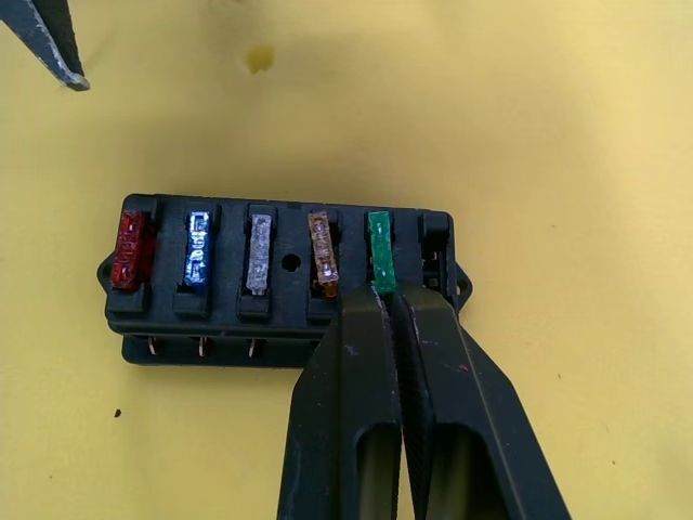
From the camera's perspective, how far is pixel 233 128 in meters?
0.149

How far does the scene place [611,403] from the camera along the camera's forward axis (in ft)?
0.440

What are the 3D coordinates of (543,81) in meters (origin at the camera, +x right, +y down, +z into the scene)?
(0.078, -0.071, 0.166)

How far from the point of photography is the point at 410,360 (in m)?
0.070

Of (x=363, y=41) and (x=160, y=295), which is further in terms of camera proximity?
(x=363, y=41)

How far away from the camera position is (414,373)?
6.7 centimetres

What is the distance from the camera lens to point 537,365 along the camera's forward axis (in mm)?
135

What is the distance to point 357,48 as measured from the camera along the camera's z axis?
0.531ft

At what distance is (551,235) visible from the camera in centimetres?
14.8

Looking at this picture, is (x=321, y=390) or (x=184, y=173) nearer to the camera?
(x=321, y=390)

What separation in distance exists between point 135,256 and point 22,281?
0.159 feet

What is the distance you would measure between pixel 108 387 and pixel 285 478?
0.090 m

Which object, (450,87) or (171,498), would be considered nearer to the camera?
(171,498)

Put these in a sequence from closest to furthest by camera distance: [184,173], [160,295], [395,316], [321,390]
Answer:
[321,390], [395,316], [160,295], [184,173]

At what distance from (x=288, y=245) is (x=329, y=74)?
79mm

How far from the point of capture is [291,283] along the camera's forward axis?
111 millimetres

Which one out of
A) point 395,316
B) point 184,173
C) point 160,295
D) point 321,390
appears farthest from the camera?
point 184,173

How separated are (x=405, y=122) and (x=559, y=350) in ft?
0.307

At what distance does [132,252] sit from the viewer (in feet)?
0.354

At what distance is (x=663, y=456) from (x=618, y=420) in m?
0.016

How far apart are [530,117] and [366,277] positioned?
101 mm

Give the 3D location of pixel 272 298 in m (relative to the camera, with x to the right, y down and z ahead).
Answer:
(-0.018, 0.009, 0.110)

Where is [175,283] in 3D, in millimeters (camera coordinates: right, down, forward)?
(-43, 5, 110)
